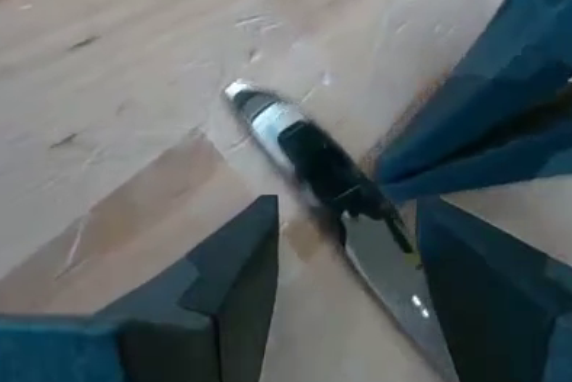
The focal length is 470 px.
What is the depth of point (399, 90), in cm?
14.1
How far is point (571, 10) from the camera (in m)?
0.104
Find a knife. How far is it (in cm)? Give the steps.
Pixel: (360, 215)
Edges: (338, 241), (389, 202)
Span in the image = √((389 − 338)² + (241 − 202)²) = 64 px
Real span ≈ 1.7 cm
Depth = focal length × real span / span in the image = 470 × 1.7 / 64 = 12.5 cm
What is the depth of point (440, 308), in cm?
9.1
